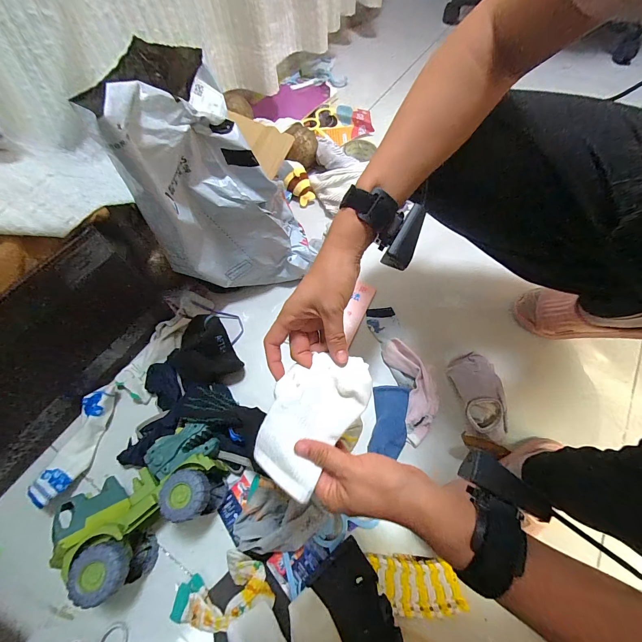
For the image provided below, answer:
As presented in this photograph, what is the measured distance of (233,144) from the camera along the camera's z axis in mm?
434

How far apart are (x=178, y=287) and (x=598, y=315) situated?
73.5 centimetres

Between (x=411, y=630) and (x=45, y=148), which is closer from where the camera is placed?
(x=411, y=630)

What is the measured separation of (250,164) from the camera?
45.7 cm

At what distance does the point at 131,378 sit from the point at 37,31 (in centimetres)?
51.2

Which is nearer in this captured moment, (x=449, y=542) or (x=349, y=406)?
(x=449, y=542)

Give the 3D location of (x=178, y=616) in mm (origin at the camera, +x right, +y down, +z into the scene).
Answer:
(-185, 385, 401)

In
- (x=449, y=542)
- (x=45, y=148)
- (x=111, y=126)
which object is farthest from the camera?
(x=45, y=148)

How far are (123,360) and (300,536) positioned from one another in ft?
1.379

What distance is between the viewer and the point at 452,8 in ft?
3.789

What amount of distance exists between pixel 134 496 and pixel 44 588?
0.204 m

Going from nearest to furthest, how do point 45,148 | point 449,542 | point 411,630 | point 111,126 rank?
point 449,542, point 111,126, point 411,630, point 45,148

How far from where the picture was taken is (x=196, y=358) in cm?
54.2

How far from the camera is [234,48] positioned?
761 millimetres

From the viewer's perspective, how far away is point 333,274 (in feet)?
1.007

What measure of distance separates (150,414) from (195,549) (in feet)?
0.729

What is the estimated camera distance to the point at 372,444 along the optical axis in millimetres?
496

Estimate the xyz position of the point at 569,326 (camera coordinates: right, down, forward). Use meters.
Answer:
(0.440, 0.010, 0.545)

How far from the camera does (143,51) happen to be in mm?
419

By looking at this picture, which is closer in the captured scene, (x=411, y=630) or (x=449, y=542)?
(x=449, y=542)

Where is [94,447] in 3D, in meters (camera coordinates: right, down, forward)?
(-0.372, 0.207, 0.504)

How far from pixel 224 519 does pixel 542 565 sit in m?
0.409

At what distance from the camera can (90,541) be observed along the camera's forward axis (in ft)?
1.258
